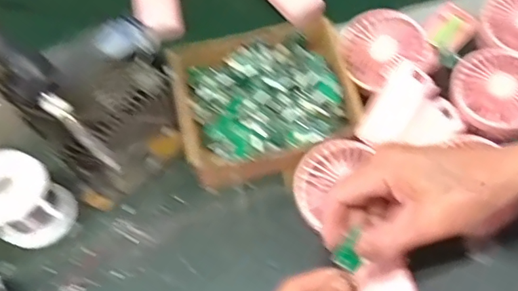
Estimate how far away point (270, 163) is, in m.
0.475
